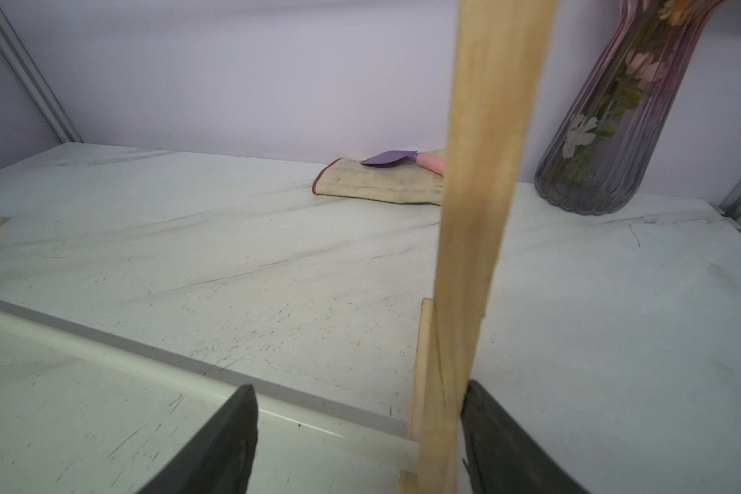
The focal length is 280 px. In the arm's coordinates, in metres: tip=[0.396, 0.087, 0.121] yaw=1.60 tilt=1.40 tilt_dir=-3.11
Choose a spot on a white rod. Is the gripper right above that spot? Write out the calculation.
White rod: at (88, 352)
Where the gripper would land: below the image
Error right in the image ≈ -0.225 m
Error up in the image ≈ 0.086 m
Image right, in the arm's axes = (cos(yaw), sin(yaw)) = (cos(1.60), sin(1.60)) = (-0.029, 1.000)
Image up, in the arm's axes = (-sin(yaw), cos(yaw)) = (-1.000, -0.029)
Move = error right × image right + error up × image up = -0.225 × (-0.029, 1.000) + 0.086 × (-1.000, -0.029) = (-0.079, -0.227) m
New position = tip + move = (0.396, 0.087) + (-0.079, -0.227) = (0.317, -0.140) m
Distance to move = √((-0.079)² + (-0.227)²) = 0.240 m
Lined up (within 0.02 m)? 0.240 ≥ 0.02, so no
